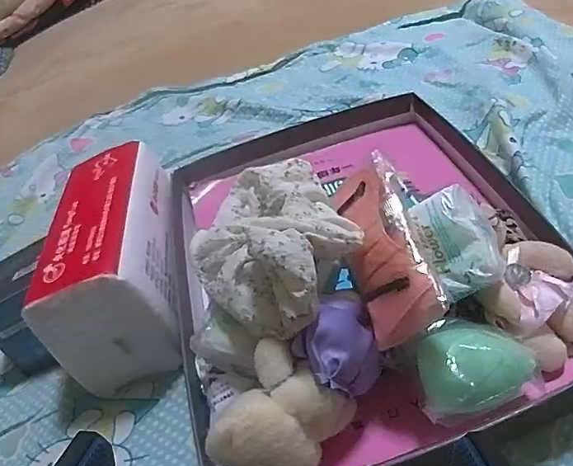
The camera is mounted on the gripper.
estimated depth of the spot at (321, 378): 21.5cm.
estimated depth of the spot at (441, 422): 21.8cm.
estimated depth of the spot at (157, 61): 83.6cm.
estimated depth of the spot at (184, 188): 43.7cm.
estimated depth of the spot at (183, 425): 28.7cm.
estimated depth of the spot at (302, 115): 53.0cm.
